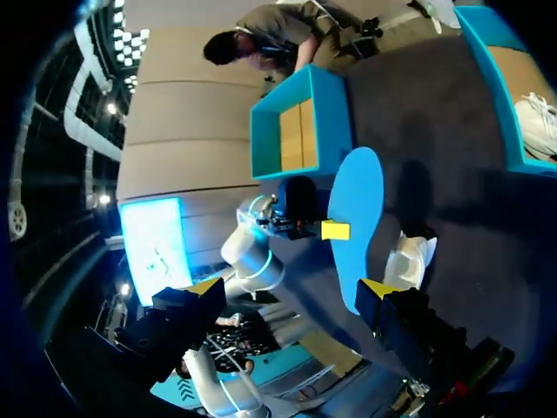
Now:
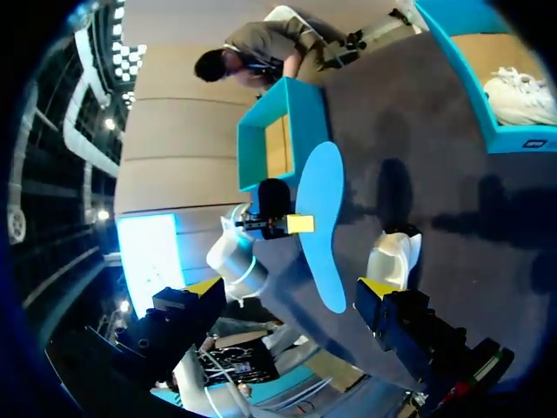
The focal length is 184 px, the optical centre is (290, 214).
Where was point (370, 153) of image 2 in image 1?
[393, 152]
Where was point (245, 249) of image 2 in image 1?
[262, 244]
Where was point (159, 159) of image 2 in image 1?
[165, 143]
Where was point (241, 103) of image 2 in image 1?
[250, 85]
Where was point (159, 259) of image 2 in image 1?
[165, 244]
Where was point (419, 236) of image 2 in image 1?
[435, 239]
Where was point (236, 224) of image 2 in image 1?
[258, 222]
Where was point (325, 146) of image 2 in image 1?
[363, 152]
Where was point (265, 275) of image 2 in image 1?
[280, 269]
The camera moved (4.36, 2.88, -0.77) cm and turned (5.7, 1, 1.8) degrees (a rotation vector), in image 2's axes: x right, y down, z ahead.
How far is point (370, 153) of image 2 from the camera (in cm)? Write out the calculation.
Same point in image 1: (393, 152)
Lens distortion: too large to triangulate
Depth by eye ≈ 39.9 cm
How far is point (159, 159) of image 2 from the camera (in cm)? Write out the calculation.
Same point in image 1: (165, 143)
Lens distortion: too large to triangulate
Depth by eye ≈ 162.8 cm
